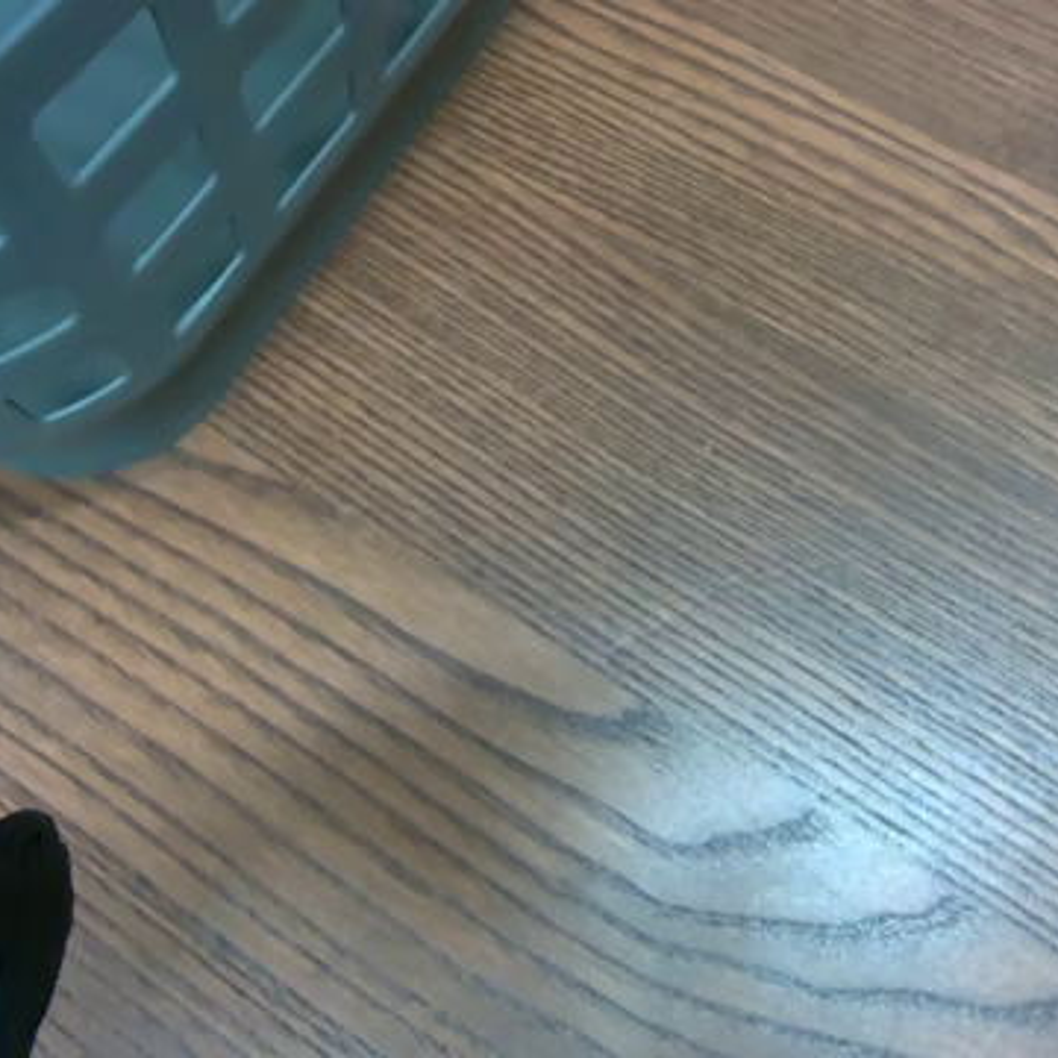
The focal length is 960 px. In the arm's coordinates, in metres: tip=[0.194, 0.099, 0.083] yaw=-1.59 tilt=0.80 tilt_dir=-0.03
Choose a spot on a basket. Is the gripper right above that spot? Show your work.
Basket: at (89, 130)
Where the gripper would land: (544, 869)
Error right in the picture ≈ -0.062 m
Error up in the picture ≈ 0.090 m
Picture right, in the arm's axes = (cos(yaw), sin(yaw)) = (cos(-1.59), sin(-1.59)) = (-0.019, -1.000)
Picture up, in the arm's axes = (-sin(yaw), cos(yaw)) = (1.000, -0.019)
Move = error right × picture right + error up × picture up = -0.062 × (-0.019, -1.000) + 0.090 × (1.000, -0.019) = (0.091, 0.060) m
Goal = tip + move = (0.194, 0.099) + (0.091, 0.060) = (0.285, 0.159) m
Length of the move = √(0.091² + 0.060²) = 0.109 m
Lined up (within 0.02 m)? 0.109 ≥ 0.02, so no
